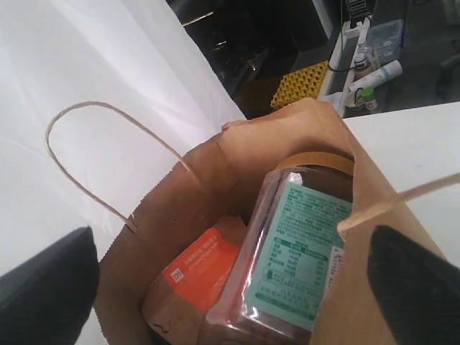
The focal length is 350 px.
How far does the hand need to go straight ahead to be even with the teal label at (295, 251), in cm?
Counting only the direction the gripper points, the teal label at (295, 251) is ahead of the jaw tips by 7.2 cm.
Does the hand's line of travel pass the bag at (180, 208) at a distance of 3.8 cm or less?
no
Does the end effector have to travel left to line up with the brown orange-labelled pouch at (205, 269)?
yes
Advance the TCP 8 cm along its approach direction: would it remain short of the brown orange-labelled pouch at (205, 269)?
yes
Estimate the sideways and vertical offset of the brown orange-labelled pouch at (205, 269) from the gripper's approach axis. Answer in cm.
The in-plane displacement from the gripper axis to the brown orange-labelled pouch at (205, 269) amounts to 2.2 cm to the left and 12.8 cm down.
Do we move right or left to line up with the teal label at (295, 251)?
In the photo, the teal label at (295, 251) is found to the right of the gripper.
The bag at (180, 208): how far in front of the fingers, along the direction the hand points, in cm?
Counting only the direction the gripper points, the bag at (180, 208) is ahead of the jaw tips by 17.5 cm.
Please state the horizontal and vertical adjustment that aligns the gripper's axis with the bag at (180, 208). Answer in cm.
Aligning the claw with the bag at (180, 208) in the gripper frame takes 4.5 cm to the left and 8.0 cm down.
